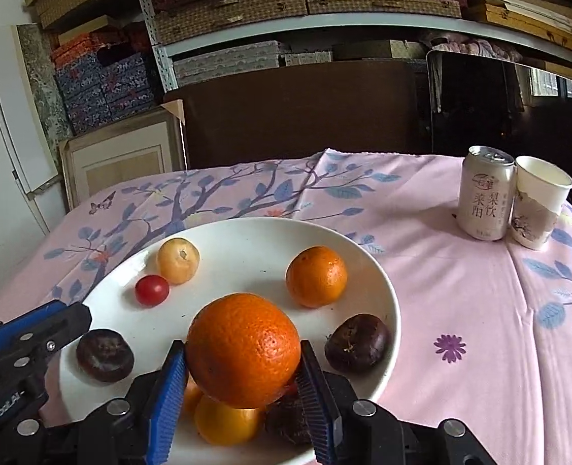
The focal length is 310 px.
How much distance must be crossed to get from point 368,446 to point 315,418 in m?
0.023

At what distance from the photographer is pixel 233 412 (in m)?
0.137

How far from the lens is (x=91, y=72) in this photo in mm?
1078

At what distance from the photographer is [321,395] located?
0.265 ft

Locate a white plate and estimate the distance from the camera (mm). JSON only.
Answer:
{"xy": [388, 300], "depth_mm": 204}

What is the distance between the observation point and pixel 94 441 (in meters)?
0.050

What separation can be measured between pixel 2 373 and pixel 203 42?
3.795 feet

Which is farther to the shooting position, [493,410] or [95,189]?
[95,189]

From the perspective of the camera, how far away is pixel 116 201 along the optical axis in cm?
50.6

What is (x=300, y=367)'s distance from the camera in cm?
10.5

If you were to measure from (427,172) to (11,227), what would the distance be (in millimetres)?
1440

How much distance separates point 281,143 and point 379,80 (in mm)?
410

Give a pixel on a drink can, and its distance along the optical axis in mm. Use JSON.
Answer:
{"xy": [485, 201], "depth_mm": 273}

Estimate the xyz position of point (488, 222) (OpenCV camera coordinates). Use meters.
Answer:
(0.216, -0.018, 0.282)

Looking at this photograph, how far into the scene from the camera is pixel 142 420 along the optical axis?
0.212 ft

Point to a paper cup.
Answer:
[540,208]

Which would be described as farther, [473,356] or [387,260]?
[387,260]

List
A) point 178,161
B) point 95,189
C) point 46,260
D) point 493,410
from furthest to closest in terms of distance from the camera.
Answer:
point 95,189 > point 178,161 > point 46,260 > point 493,410

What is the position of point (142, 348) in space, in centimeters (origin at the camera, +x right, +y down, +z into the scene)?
(-11.4, 9.2, 22.0)

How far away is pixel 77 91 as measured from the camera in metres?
1.120
